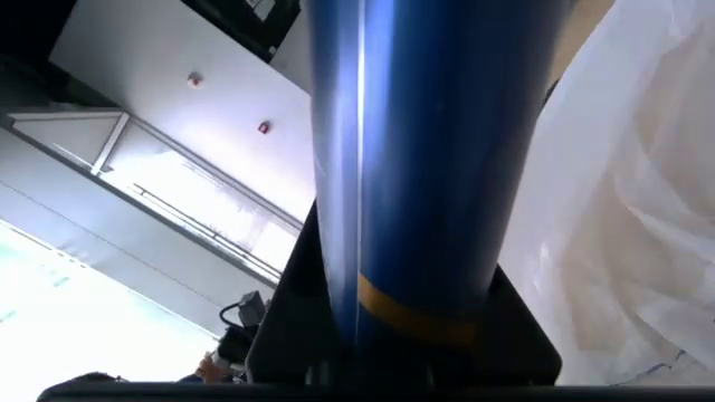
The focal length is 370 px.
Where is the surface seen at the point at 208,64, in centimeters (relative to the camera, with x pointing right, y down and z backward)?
(-150.4, -140.2, -370.9)

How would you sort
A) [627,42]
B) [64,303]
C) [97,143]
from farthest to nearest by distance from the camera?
1. [97,143]
2. [64,303]
3. [627,42]

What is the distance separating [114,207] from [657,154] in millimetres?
3077

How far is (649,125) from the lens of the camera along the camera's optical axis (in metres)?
0.187

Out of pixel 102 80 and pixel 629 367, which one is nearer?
pixel 629 367

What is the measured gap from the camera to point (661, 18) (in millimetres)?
163

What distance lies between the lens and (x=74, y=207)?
2.557m

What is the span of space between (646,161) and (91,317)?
9.971 ft

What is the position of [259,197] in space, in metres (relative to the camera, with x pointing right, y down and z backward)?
(-1.060, -0.047, -4.033)

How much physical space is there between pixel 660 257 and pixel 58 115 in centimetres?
386.6

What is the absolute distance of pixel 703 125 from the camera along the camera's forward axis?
0.179 metres

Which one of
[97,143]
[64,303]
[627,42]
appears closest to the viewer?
[627,42]

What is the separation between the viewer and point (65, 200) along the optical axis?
2544mm

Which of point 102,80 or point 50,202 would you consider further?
point 102,80

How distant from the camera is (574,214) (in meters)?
0.205

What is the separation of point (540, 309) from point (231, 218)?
13.228 ft

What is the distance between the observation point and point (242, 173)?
3974 mm

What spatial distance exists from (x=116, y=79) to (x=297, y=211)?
7.542 feet

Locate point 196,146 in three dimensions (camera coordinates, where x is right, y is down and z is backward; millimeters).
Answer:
(-1713, -586, -3906)

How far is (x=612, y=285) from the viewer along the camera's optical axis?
20.5 centimetres

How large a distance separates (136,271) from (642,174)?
10.063ft

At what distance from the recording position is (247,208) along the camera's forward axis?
4.015 m

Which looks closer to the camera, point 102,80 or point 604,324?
point 604,324
